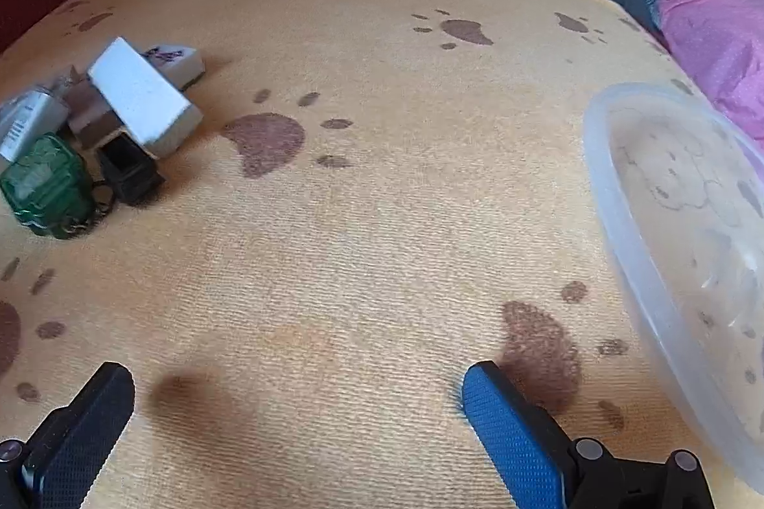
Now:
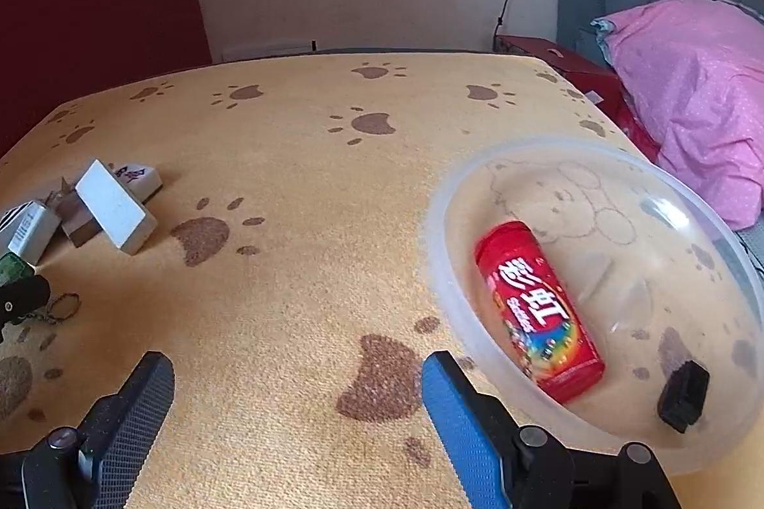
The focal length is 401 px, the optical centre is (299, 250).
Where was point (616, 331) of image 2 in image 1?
[734, 324]
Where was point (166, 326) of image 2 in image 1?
[220, 264]
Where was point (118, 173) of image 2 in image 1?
[147, 54]
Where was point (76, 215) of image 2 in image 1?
[89, 108]
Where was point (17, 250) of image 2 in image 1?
[10, 154]
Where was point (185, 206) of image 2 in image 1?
[239, 98]
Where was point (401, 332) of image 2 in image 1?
[547, 300]
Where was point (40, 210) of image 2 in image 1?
[42, 99]
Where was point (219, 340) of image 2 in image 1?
[304, 292]
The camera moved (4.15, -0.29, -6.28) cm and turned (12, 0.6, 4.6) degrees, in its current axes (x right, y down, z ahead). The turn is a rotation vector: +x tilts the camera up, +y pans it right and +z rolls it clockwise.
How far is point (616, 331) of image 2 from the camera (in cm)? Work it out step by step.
Match in image 1: (734, 324)
Lens distortion: too large to triangulate
Depth ≈ 15.5 cm
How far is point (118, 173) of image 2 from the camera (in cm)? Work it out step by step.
Match in image 1: (147, 54)
Lens distortion: too large to triangulate
Depth ≈ 29.1 cm
